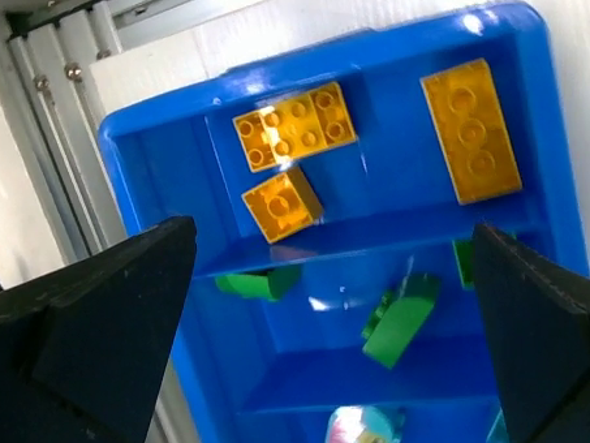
Rotating the image by a half turn, which half holds the green lego at <404, 309>, right or left?
Answer: left
A card covers exactly one half of the image, left or right. Which half must it be if the green lego at <404, 309> is showing?
Answer: left
Which side edge of the image is the yellow brick at <461, 97> not close to, right or left?
Answer: left
If this photo were printed mirror-reversed across a two-page spread, which page would the yellow brick at <461, 97> be on, right or left?
Answer: left
